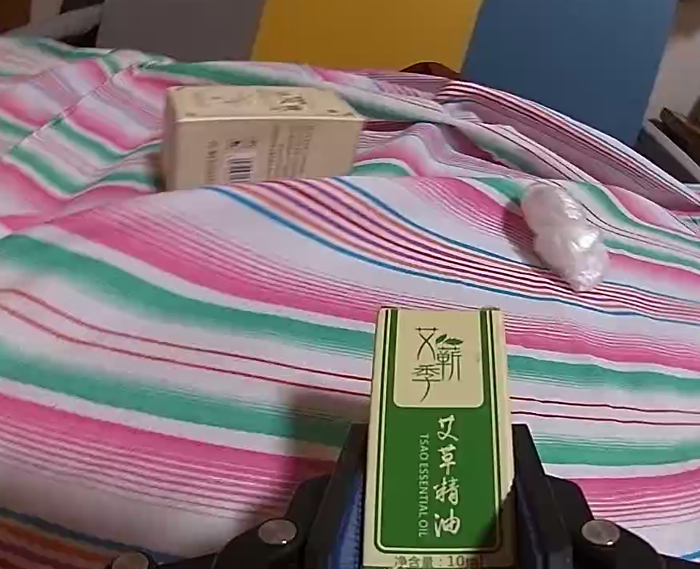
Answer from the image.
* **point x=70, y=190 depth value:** 10 inches
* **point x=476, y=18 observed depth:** 30 inches
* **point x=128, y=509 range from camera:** 5 inches
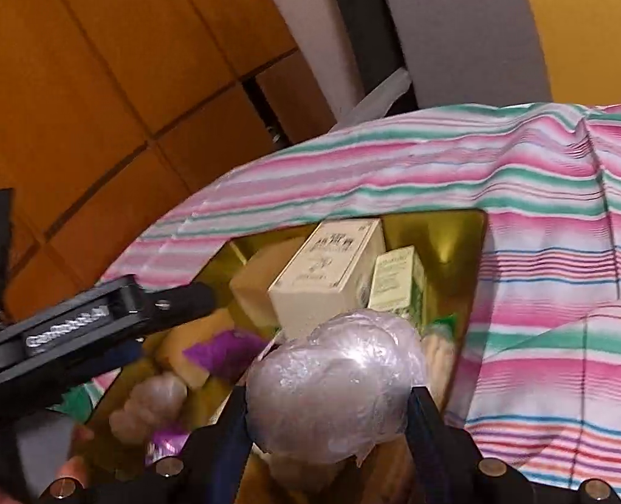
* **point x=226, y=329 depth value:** 12 inches
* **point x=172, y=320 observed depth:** 7 inches
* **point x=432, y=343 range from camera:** 6 inches
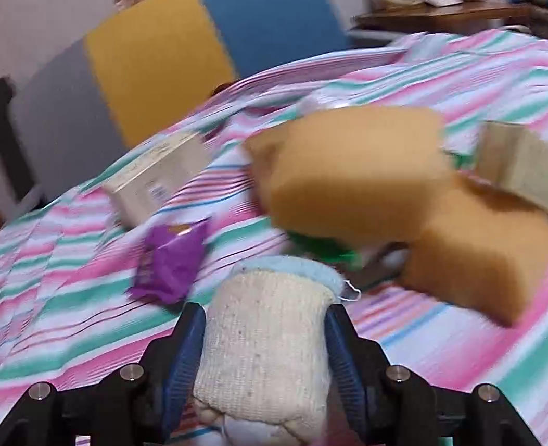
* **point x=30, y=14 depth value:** 30 inches
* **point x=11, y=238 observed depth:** 17 inches
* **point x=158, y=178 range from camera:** 11 inches
